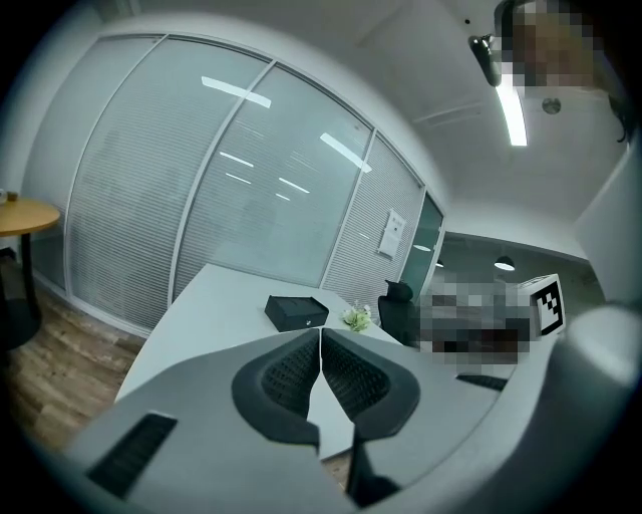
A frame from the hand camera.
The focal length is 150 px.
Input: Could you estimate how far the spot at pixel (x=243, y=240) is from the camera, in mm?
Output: Approximately 996 millimetres.
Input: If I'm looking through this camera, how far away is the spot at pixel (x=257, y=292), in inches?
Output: 31 inches, roughly.
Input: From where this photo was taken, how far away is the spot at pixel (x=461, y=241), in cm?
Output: Maybe 251 centimetres.
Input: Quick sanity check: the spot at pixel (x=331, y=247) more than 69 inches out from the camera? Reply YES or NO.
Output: NO
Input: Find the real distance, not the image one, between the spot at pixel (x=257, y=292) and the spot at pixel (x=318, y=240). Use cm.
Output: Straight line: 69 centimetres.
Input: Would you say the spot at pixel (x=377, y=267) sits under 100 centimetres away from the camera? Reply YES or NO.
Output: NO
